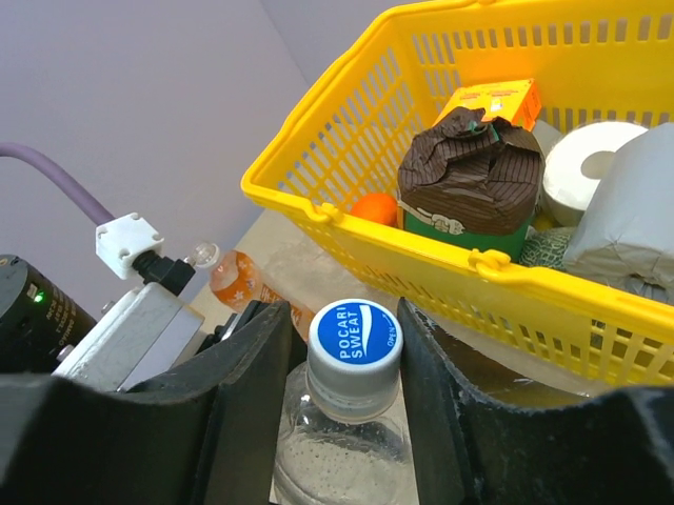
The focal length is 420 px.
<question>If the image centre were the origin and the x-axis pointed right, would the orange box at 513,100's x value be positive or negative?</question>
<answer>Positive.</answer>
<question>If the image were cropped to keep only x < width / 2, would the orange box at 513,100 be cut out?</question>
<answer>Yes.</answer>
